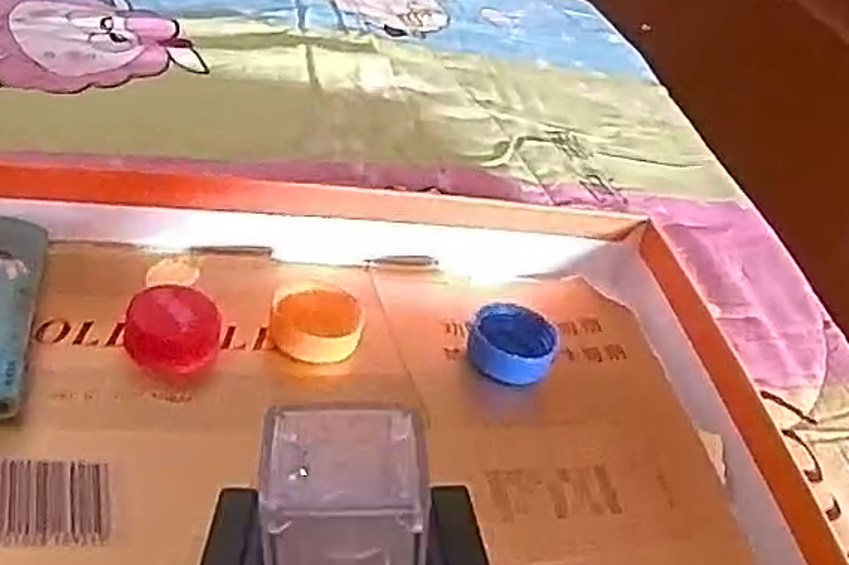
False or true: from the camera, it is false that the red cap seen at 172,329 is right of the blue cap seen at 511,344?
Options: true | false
true

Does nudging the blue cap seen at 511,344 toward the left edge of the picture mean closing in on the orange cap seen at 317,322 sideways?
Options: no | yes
yes

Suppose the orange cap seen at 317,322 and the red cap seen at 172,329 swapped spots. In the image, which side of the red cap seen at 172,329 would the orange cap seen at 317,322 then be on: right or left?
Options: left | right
left

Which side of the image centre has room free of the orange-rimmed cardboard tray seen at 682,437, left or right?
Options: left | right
left

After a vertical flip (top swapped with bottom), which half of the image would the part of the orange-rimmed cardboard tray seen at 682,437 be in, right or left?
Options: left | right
right

